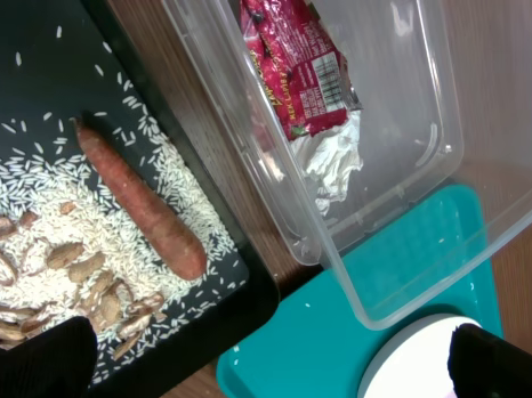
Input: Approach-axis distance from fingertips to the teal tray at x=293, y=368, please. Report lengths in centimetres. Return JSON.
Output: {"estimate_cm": 18.7}
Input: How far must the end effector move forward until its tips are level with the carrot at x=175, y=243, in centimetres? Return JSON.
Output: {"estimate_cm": 13.9}
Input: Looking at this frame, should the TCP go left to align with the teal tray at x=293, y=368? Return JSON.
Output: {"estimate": false}
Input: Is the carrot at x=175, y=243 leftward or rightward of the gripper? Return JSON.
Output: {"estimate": "left"}
